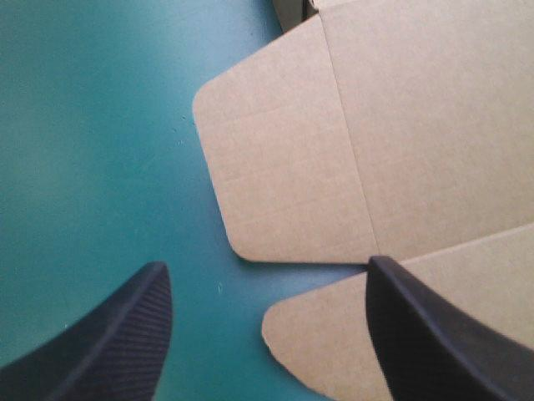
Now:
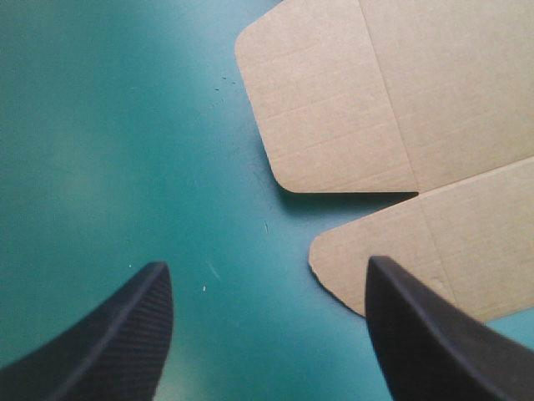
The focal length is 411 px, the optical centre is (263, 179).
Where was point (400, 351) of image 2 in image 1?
on the gripper
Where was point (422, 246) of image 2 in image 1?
hidden
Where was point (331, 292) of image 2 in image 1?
[283, 368]
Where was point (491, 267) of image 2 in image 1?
hidden
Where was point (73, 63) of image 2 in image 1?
[14, 82]
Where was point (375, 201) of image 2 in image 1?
[336, 269]
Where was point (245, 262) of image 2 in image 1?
[195, 329]
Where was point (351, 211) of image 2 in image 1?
[310, 278]
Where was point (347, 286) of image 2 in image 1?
[301, 359]
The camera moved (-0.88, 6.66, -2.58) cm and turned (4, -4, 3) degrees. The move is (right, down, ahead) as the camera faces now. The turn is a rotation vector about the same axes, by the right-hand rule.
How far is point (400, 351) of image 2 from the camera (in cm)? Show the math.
Match in image 1: it moves with the camera, so can't triangulate
Depth by eye ≈ 9.4 cm
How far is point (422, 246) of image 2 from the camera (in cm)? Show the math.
Match in image 1: hidden, so can't triangulate
Depth by eye ≈ 30.2 cm
